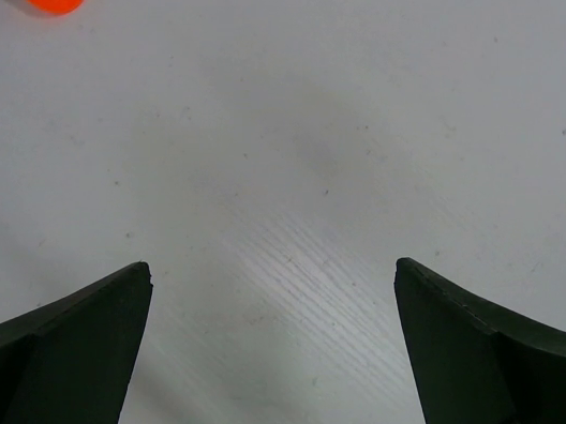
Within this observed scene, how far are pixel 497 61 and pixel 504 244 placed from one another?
0.493 feet

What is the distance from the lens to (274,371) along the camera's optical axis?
10.03 inches

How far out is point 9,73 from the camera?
0.276 m

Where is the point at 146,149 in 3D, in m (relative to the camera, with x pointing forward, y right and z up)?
(0.277, -0.089, 0.041)

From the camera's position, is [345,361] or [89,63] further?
[89,63]

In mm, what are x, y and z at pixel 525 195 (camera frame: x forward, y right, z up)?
(310, 180, 12)

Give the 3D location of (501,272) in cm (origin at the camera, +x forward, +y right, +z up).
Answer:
(29.2, 15.2, -4.2)

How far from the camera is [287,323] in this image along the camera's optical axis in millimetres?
263

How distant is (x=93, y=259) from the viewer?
0.255 meters

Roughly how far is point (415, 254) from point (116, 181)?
7.95 inches

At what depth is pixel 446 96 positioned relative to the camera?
32.1 cm

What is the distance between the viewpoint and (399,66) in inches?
12.65

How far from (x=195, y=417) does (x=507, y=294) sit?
8.64 inches

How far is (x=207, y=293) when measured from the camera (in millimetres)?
260

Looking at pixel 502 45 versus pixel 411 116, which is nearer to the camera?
pixel 411 116

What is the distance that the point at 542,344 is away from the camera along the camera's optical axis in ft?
0.237

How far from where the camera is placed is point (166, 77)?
0.955 feet

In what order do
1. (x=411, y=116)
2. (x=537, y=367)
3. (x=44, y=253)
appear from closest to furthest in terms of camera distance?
1. (x=537, y=367)
2. (x=44, y=253)
3. (x=411, y=116)

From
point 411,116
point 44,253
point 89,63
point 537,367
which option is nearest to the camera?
point 537,367

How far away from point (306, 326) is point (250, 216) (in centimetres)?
7.8

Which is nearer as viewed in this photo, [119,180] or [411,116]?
[119,180]

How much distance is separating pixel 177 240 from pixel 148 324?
0.053 metres

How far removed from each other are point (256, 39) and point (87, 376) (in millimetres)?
267
